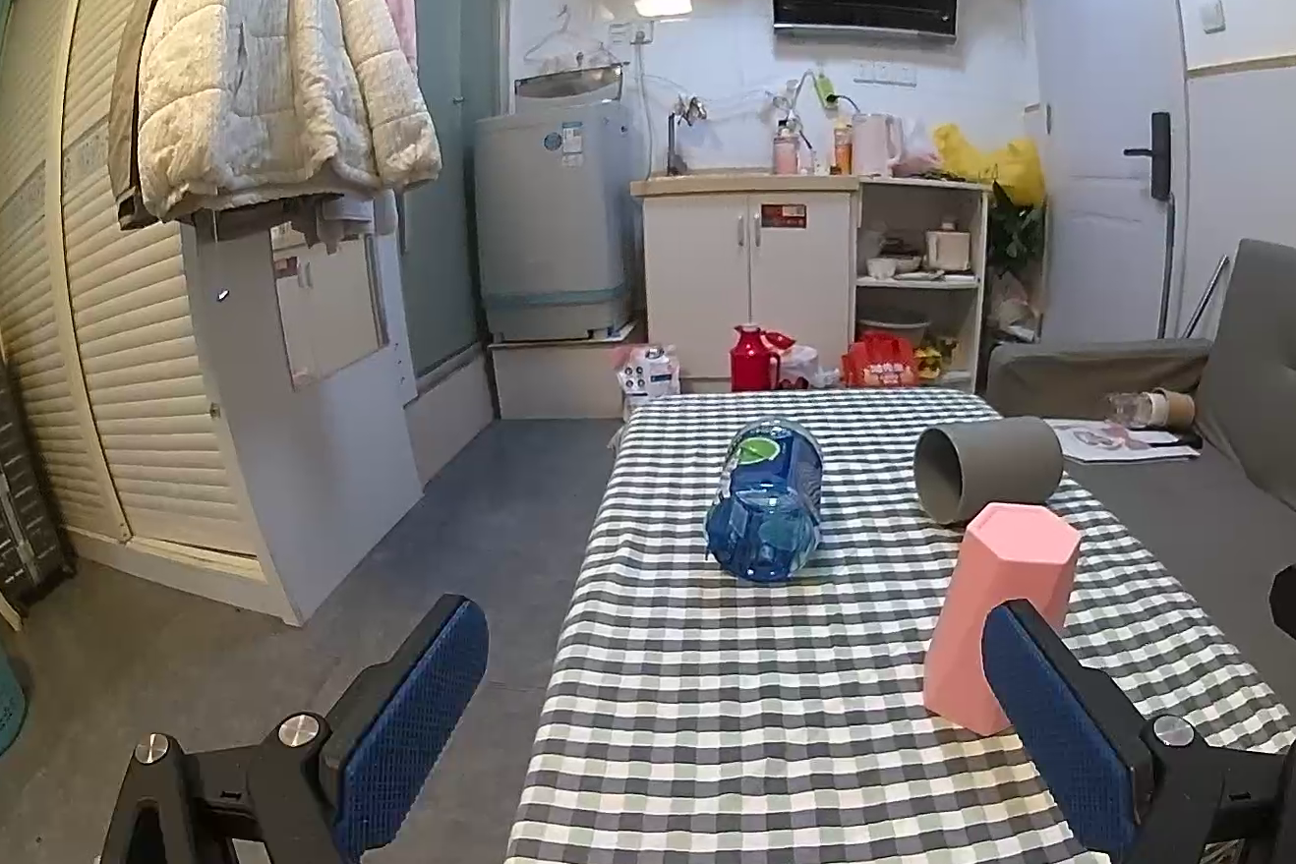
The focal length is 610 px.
(1) If tape were laid horizontally from the left edge of the picture, which would it reach only using more tape, the pink hexagonal cup seen at column 981, row 588 or the blue cup seen at column 768, row 515?
Solution: the pink hexagonal cup
(2) With the origin at the blue cup seen at column 768, row 515 and x increasing to the right in the image, is the pink hexagonal cup seen at column 981, row 588's x coordinate positive or negative?
Solution: positive
